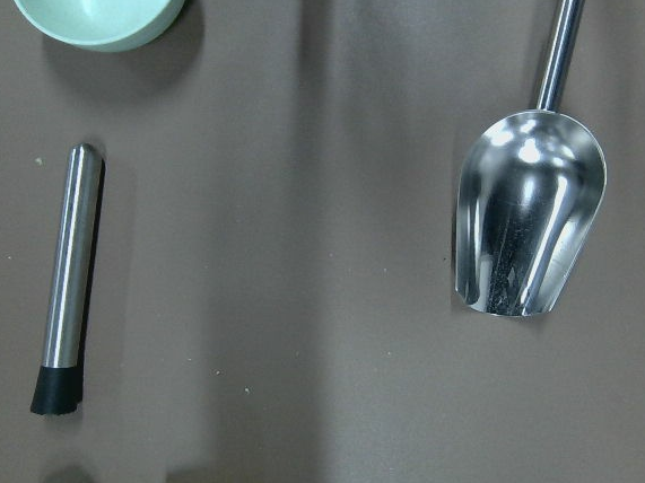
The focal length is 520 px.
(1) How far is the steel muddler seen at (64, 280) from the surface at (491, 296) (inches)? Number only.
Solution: 12.6
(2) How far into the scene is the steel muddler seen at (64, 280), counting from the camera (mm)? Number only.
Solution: 401
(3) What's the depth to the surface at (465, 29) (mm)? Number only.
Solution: 400
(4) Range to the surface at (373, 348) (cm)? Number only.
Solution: 39.5
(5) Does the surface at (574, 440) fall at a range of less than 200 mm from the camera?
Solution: no
